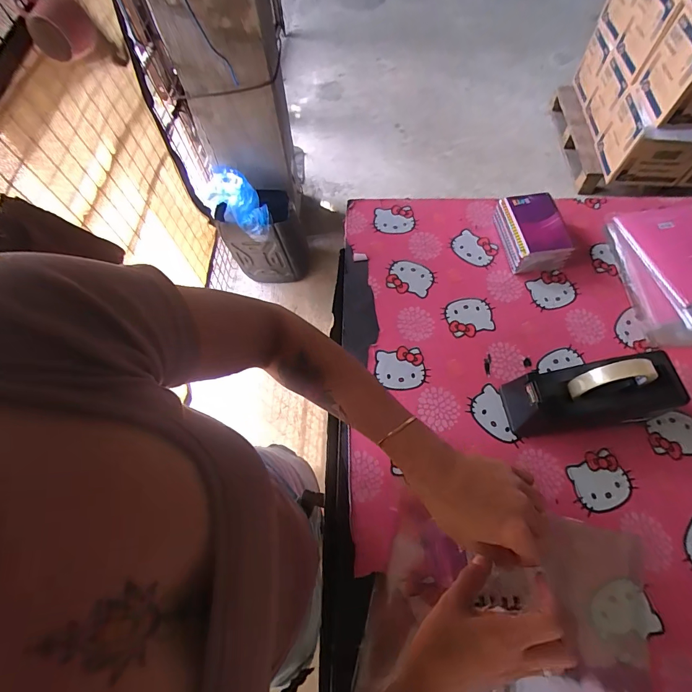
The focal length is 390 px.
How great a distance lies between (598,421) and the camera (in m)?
0.523

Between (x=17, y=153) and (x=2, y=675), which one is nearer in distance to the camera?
(x=2, y=675)

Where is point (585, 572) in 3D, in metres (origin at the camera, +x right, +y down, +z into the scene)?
(0.304, 0.287, 0.490)

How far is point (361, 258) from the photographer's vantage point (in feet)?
2.359

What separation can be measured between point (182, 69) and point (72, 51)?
58.5 centimetres

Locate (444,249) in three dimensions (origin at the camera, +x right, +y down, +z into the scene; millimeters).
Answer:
(187, -182, 732)

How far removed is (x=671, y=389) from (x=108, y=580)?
0.630 m

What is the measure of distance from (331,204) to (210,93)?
2.849ft

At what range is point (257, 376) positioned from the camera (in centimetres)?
151.4

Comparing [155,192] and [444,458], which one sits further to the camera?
[155,192]

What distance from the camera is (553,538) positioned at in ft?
1.663

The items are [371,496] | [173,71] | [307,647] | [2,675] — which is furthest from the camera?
[173,71]

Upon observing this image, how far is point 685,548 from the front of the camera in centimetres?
49.9

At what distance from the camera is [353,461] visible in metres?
0.554

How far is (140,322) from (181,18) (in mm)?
1281

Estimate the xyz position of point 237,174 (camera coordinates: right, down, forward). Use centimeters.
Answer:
(-41.3, -65.3, 147.0)

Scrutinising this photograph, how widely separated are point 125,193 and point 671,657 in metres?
1.374

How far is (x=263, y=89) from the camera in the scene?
127.4 centimetres

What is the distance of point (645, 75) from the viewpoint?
172.0 centimetres

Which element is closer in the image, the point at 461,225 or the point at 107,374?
the point at 107,374

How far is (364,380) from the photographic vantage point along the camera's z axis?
0.407 meters

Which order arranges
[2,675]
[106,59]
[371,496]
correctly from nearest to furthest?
[2,675] < [371,496] < [106,59]

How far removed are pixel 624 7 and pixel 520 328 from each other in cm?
240.9
